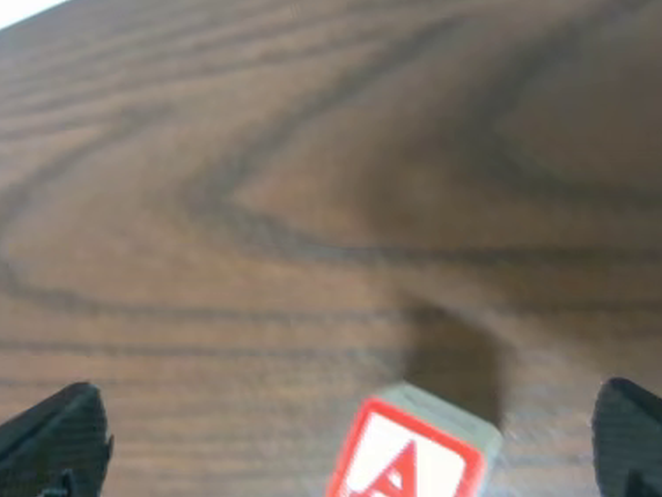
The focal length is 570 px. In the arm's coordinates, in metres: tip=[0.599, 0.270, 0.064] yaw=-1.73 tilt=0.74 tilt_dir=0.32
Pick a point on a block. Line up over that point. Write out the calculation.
Block: pixel (419, 452)
Going straight down, the gripper lands at: (411, 404)
Offset right in the picture ≈ 0.003 m
Offset up in the picture ≈ -0.010 m
Picture right, in the arm's axes = (cos(yaw), sin(yaw)) = (cos(-1.73), sin(-1.73)) = (-0.159, -0.987)
Picture up, in the arm's axes = (-sin(yaw), cos(yaw)) = (0.987, -0.159)
Move = offset right · picture right + offset up · picture up = 0.003 · (-0.159, -0.987) + (-0.010) · (0.987, -0.159) = (-0.010, -0.001) m
Target = tip + move = (0.599, 0.270) + (-0.010, -0.001) = (0.589, 0.269) m
Distance to move = √((-0.010)² + (-0.001)²) = 0.010 m
Already lined up (within 0.02 m)? 0.010 < 0.02, so yes
